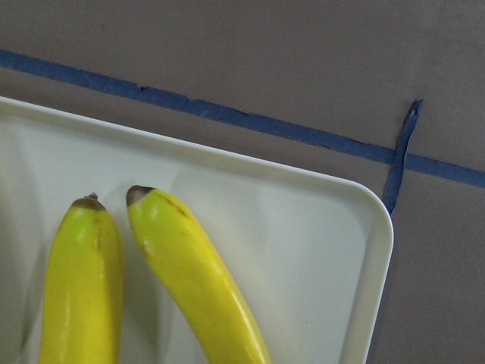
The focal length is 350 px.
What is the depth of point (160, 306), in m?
0.213
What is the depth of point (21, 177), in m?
0.207
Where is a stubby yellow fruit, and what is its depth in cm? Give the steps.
Position in the image: (176, 246)
Opposite edges: (170, 293), (222, 261)
Size in the image = sqrt((222 - 170)^2 + (293 - 261)^2) = 61 px
Physical size ≈ 3.1 cm
Distance from the camera = focal length * physical size / size in the image = 350 * 3.1 / 61 = 17.8 cm
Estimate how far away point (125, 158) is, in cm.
21.0
